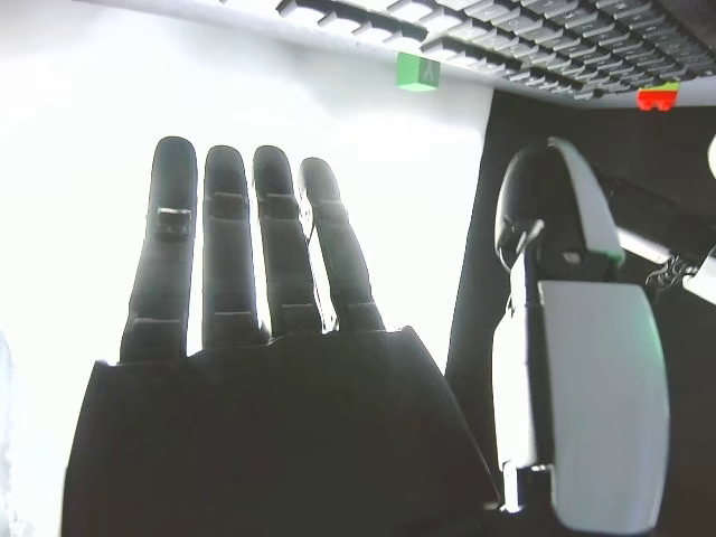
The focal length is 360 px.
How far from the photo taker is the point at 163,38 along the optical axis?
299 mm

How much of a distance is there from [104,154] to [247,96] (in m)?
0.146

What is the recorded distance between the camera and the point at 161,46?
30.1 centimetres

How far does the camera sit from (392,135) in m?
0.452

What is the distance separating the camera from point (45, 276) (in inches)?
13.05

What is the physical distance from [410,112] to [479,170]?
15.8 cm

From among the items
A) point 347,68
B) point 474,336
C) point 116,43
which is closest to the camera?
point 116,43

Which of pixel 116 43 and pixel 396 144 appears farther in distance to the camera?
pixel 396 144

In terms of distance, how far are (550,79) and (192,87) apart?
312 millimetres

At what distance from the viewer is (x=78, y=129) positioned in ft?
0.983

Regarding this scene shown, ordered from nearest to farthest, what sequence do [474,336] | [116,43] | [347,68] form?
[116,43] → [347,68] → [474,336]

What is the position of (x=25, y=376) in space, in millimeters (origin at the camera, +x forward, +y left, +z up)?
(354, 352, -93)

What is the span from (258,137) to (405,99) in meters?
0.194

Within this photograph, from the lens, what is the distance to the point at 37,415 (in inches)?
14.67

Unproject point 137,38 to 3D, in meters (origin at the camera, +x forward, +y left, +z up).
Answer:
(0.290, 0.191, 0.214)

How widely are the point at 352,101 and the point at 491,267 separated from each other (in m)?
0.364

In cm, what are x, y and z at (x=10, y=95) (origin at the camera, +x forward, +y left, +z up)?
(26.6, 28.3, 15.6)

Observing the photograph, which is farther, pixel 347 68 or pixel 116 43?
pixel 347 68

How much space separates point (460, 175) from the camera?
52.9 centimetres

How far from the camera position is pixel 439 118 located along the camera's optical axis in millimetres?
478

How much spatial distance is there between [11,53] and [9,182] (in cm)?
10.4

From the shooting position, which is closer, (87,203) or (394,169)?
(87,203)

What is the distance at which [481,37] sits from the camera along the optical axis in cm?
18.4
